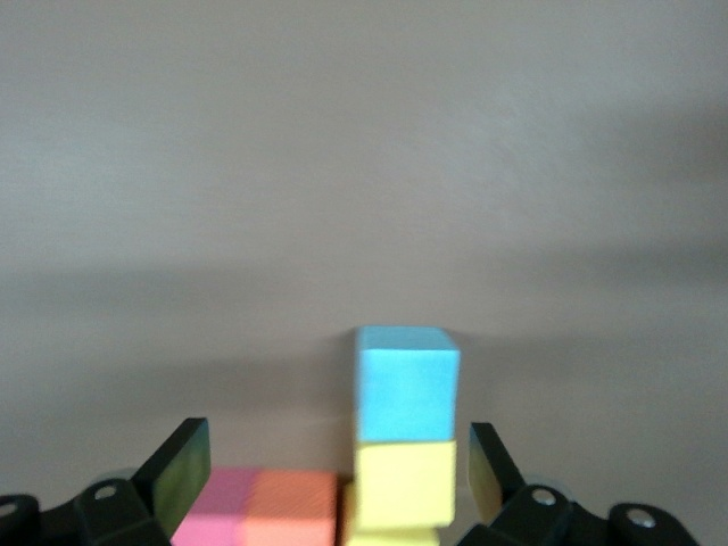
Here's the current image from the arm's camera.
<question>After mirroring the image left-to-right, would the pink-crimson block near (225, 507) sit to the left or right of the yellow block near (400, 488)?
A) left
B) right</question>
<answer>B</answer>
<question>With x increasing to the right across the image, is the x-coordinate of the pink-crimson block near (225, 507) greater than that of the light blue block near (408, 385)?
A) yes
B) no</question>
<answer>B</answer>
<question>Which of the light blue block near (408, 385) or the pink-crimson block near (225, 507) would a wiper moving downward from the image's top border reach sooner?
A) the light blue block
B) the pink-crimson block</question>
<answer>A</answer>
